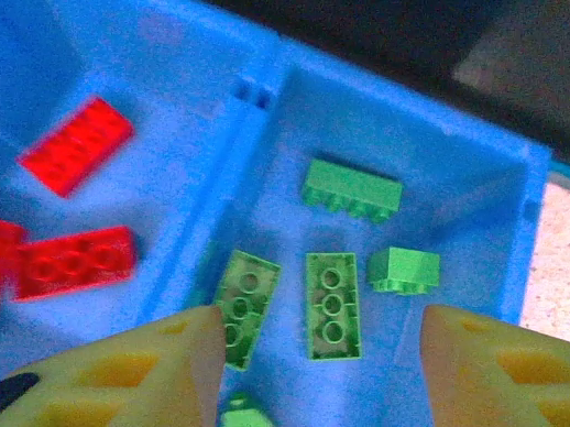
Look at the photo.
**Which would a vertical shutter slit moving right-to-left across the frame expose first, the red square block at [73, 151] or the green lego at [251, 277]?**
the green lego

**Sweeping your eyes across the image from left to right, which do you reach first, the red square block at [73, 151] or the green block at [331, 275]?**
the red square block

